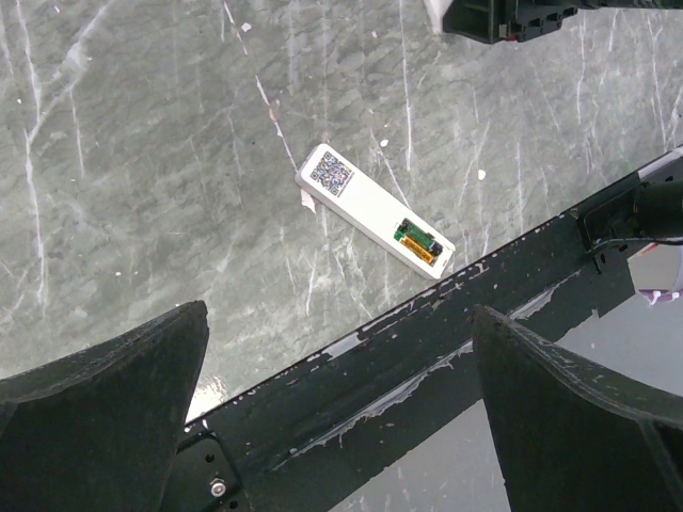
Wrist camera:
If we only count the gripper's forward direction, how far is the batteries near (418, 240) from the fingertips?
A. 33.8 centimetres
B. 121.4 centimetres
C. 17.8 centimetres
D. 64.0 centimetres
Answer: C
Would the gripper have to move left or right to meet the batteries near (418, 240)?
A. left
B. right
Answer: B
